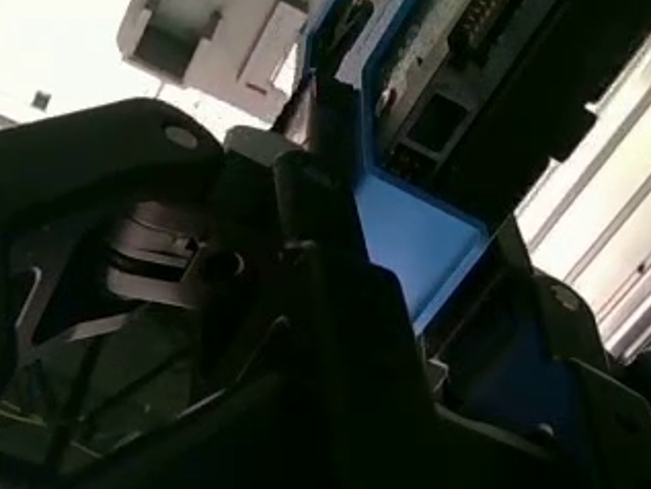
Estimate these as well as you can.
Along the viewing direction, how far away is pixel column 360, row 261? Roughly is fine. 10cm
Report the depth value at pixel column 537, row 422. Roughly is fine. 11cm
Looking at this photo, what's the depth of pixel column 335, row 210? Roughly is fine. 11cm
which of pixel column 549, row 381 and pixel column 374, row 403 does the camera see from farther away Pixel column 549, row 381
